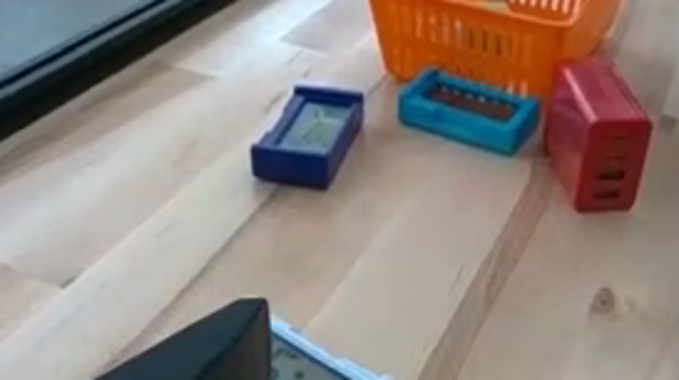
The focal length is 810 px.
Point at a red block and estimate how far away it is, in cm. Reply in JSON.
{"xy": [600, 142], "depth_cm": 32.5}
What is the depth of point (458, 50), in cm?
40.6
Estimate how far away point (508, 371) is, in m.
0.266
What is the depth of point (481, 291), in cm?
29.9
